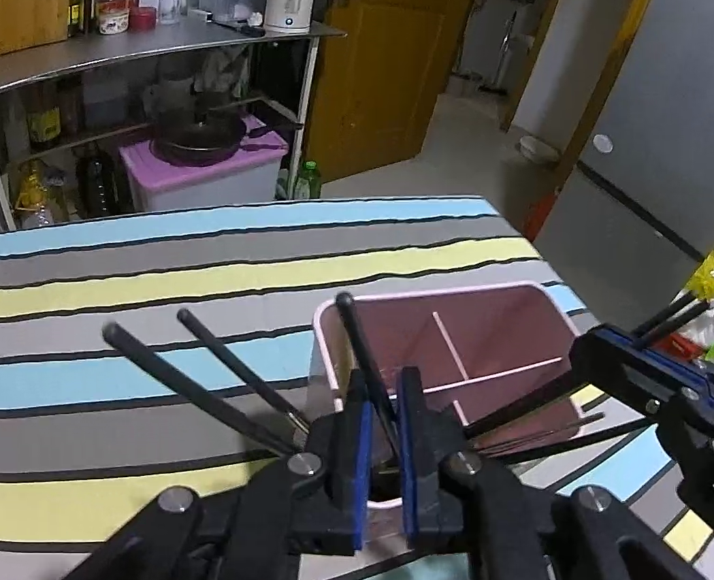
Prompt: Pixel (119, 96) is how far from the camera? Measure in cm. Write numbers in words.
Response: one hundred eleven centimetres

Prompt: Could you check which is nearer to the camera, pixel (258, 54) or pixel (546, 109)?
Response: pixel (258, 54)

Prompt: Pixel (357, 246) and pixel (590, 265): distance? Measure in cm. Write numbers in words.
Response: ninety-nine centimetres

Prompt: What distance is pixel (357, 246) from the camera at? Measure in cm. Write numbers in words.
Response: forty-seven centimetres

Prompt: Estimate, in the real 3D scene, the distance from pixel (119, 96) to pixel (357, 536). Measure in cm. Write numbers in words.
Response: one hundred forty-seven centimetres

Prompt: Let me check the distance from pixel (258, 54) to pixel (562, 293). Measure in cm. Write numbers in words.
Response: one hundred fifty centimetres

